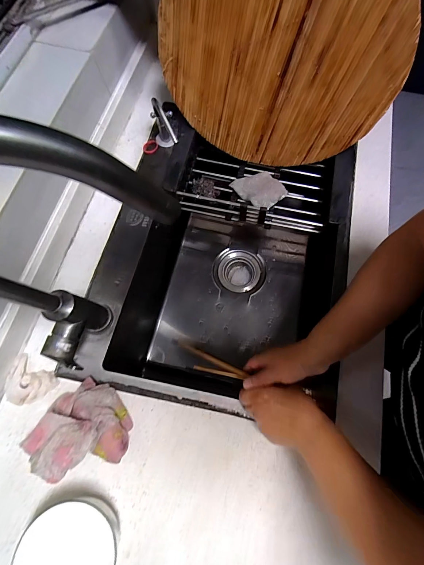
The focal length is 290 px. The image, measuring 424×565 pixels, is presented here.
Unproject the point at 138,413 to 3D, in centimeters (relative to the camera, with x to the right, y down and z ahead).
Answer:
(-10.6, 19.6, 47.8)

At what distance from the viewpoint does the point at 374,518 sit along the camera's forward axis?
283mm

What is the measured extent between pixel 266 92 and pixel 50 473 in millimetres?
690

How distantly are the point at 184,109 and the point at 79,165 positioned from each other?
515 mm

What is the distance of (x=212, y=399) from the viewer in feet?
1.57

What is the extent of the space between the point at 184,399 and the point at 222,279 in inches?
13.03

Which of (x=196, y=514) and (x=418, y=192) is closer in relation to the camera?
(x=196, y=514)

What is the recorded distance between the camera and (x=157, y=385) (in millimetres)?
492

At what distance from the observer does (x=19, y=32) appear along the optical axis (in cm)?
49.4

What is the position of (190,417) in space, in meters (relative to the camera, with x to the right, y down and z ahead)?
(-0.027, 0.203, 0.470)

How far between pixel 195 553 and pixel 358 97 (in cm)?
75.2

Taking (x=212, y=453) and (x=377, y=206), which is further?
(x=377, y=206)

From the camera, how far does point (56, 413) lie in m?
0.44

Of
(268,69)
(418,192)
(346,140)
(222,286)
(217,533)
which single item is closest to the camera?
(217,533)

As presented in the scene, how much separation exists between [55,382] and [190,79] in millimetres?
576

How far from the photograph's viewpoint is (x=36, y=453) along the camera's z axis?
42.9cm

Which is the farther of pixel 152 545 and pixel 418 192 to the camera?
pixel 418 192

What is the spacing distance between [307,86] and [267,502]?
669 mm

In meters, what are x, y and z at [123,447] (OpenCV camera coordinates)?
(-0.116, 0.223, 0.437)

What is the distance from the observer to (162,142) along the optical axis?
0.61 metres

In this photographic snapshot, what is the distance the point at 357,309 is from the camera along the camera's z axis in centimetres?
35.4

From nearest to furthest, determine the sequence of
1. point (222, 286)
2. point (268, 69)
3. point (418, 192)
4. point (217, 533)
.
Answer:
point (217, 533) → point (268, 69) → point (222, 286) → point (418, 192)

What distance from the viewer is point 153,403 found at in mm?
481
